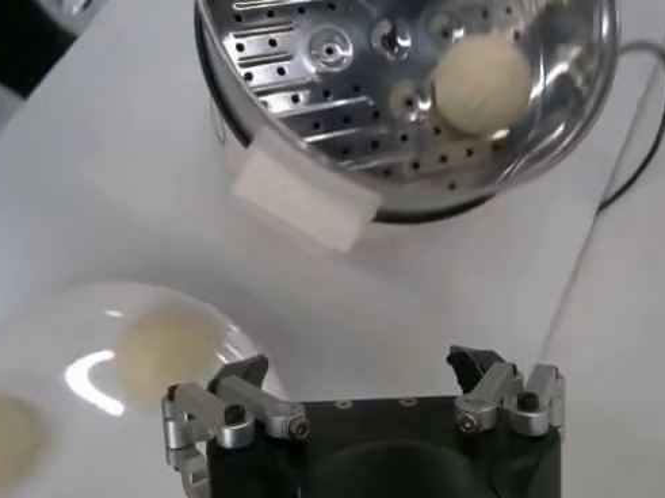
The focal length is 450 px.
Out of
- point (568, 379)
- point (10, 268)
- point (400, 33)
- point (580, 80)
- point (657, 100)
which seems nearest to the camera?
point (580, 80)

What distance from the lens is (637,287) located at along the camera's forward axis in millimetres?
550

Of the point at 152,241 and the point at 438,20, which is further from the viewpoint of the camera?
the point at 152,241

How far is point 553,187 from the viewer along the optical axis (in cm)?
54.6

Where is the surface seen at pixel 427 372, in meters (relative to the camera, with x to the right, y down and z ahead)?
(0.103, 0.134, 0.481)

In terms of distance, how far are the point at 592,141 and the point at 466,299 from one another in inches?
10.71

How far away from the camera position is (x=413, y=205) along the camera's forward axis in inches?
11.12

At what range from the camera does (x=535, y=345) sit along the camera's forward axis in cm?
51.6

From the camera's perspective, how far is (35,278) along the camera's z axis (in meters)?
0.401

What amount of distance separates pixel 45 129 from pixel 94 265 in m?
0.138

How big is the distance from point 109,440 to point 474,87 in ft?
1.389

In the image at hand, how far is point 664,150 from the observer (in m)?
0.581

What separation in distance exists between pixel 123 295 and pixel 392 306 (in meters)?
0.266

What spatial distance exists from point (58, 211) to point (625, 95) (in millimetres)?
686

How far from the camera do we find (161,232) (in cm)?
43.5

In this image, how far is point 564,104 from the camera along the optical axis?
33.4 cm

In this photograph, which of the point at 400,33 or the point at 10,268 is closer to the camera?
the point at 400,33

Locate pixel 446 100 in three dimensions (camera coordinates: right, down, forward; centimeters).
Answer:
(8.6, -11.2, 33.7)

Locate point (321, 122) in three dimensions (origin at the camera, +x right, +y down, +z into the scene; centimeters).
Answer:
(-0.8, -9.4, 33.4)

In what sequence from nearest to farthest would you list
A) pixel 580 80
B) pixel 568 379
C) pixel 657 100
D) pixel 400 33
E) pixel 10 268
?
1. pixel 580 80
2. pixel 400 33
3. pixel 10 268
4. pixel 568 379
5. pixel 657 100

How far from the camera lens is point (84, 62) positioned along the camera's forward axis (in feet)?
1.445

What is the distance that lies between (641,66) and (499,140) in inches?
15.78

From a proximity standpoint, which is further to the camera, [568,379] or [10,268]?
[568,379]
